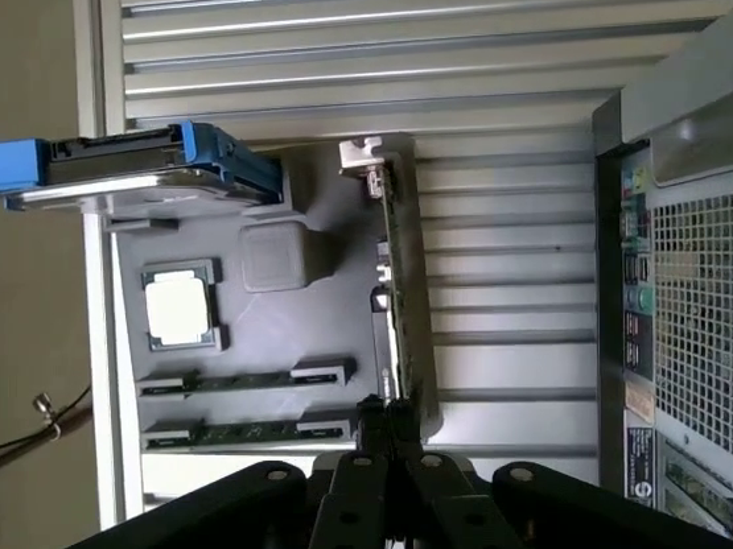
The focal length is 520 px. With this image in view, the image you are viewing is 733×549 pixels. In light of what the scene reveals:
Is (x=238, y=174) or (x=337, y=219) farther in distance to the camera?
(x=337, y=219)

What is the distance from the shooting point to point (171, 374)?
1.169ft

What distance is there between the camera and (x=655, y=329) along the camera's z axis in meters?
0.289

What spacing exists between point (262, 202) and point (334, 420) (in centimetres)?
14.8

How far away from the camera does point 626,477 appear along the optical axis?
1.094ft

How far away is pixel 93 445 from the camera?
4.008ft

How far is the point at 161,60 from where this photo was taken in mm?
365

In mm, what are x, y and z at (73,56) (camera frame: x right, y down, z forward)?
(-698, -521, 1200)

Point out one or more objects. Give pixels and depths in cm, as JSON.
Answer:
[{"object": "hard drive", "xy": [122, 173], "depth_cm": 21.2}, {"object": "expansion card", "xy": [388, 272], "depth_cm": 27.8}, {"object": "tray", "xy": [320, 297], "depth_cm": 35.4}, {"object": "processor", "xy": [178, 308], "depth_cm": 35.0}, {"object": "case", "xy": [701, 283], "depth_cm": 24.3}]

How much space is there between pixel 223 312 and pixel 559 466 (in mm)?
251

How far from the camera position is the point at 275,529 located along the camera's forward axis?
99mm

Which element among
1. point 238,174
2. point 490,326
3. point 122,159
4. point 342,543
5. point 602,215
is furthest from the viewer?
point 490,326

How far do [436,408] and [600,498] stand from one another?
0.846 feet

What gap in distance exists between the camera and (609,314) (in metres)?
0.330

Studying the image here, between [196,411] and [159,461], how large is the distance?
0.053 m

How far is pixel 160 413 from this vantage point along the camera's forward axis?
1.206 ft

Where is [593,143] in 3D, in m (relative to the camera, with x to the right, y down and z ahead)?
(0.145, -0.084, 0.338)

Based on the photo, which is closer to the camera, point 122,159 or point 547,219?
point 122,159
